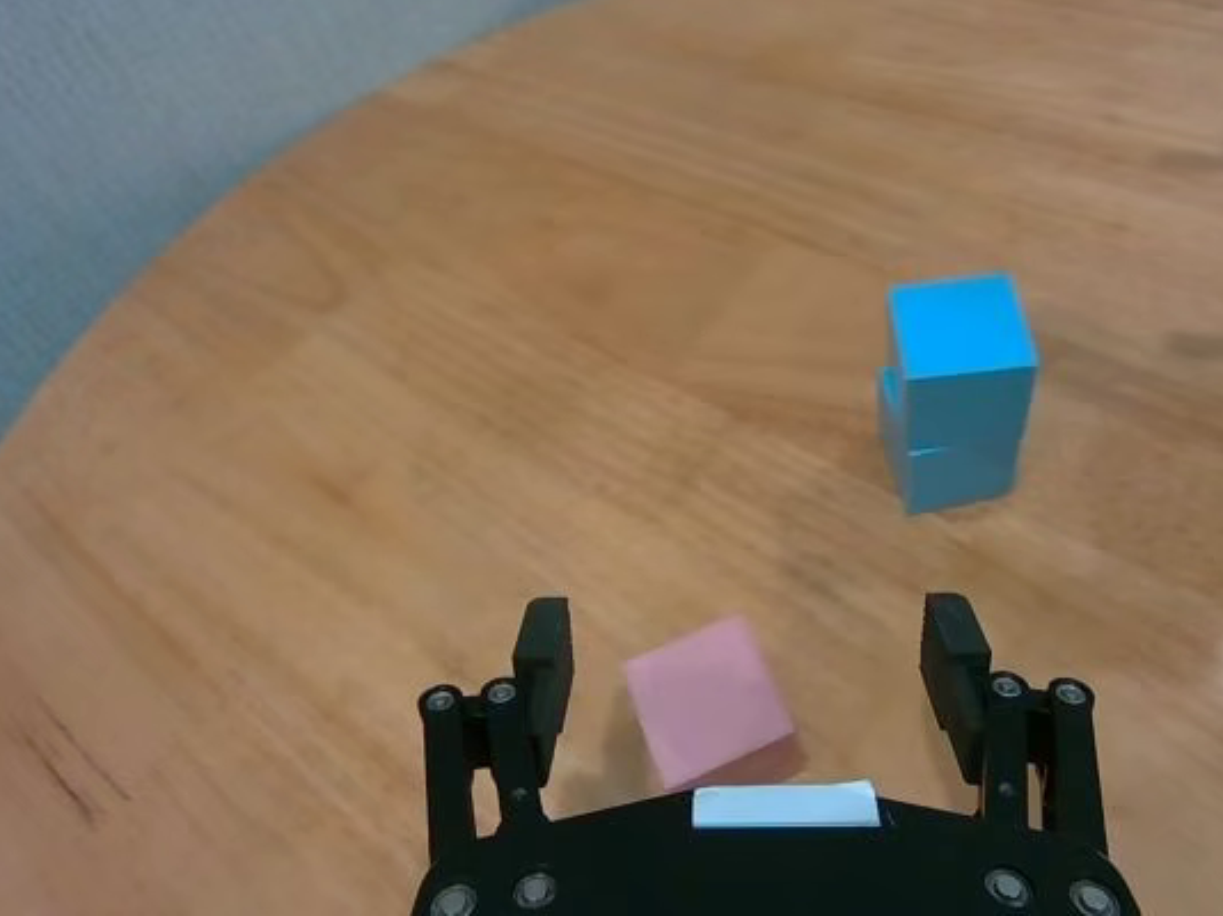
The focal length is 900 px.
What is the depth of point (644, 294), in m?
0.324
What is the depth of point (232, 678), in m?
0.253
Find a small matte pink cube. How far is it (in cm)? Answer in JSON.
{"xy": [713, 715], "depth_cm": 19.5}
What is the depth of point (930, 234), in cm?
31.8
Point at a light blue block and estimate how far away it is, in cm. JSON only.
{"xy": [963, 353], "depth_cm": 20.9}
